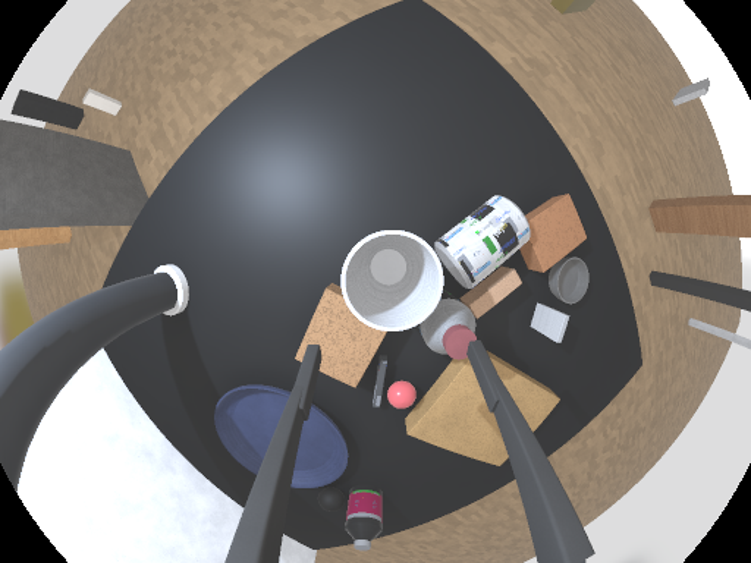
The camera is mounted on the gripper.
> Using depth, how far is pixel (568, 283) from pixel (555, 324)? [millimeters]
98 mm
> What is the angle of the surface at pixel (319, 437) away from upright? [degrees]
90 degrees
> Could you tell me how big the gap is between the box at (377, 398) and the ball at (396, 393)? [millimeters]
8 mm
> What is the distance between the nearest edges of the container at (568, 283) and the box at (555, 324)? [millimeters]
23 mm
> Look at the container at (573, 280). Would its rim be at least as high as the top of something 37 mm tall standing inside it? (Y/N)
N
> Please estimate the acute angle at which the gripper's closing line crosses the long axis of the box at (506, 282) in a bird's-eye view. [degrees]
36 degrees
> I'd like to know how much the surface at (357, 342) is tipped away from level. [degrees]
0 degrees
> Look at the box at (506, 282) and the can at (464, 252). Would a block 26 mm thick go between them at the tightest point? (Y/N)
N
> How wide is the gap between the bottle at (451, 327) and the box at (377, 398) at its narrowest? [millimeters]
70 mm
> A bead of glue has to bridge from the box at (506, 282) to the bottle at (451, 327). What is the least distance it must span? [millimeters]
12 mm
